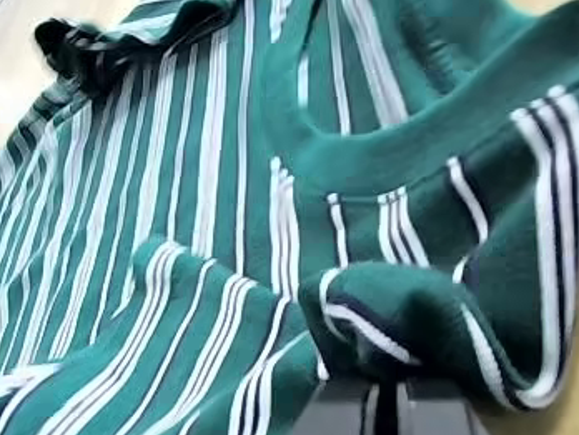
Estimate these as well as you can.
[INFO] true distance the bunched shoulder fabric at (408, 310) to the point at (480, 94): 68 mm
[INFO] est. distance the point at (574, 352) to the point at (518, 185): 37 mm
[INFO] estimated depth of the point at (480, 94): 127 mm
[INFO] more remote of the point at (465, 204) and the point at (574, 352): The point at (465, 204)
